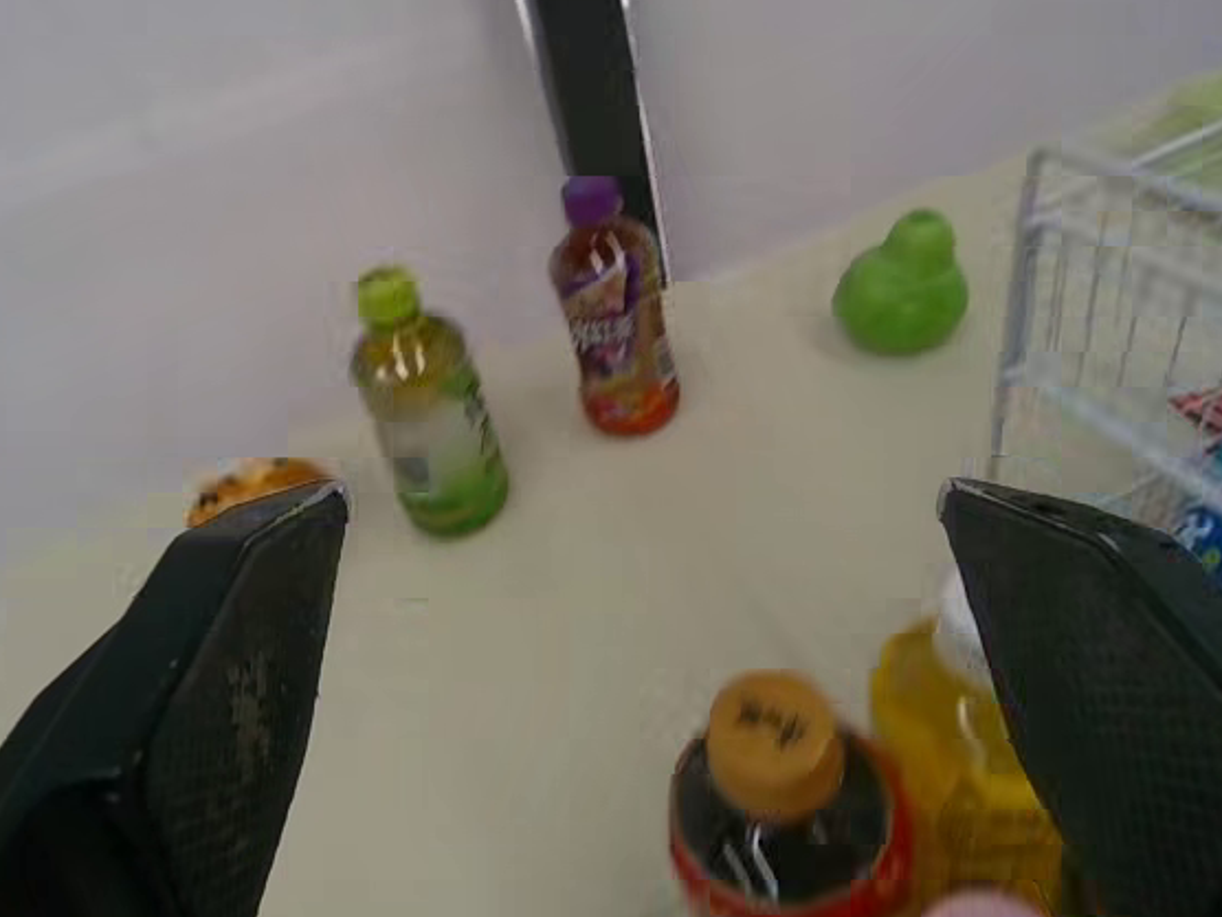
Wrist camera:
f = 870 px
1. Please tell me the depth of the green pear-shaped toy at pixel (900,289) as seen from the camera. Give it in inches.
20.1 in
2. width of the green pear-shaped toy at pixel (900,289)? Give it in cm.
7.8 cm
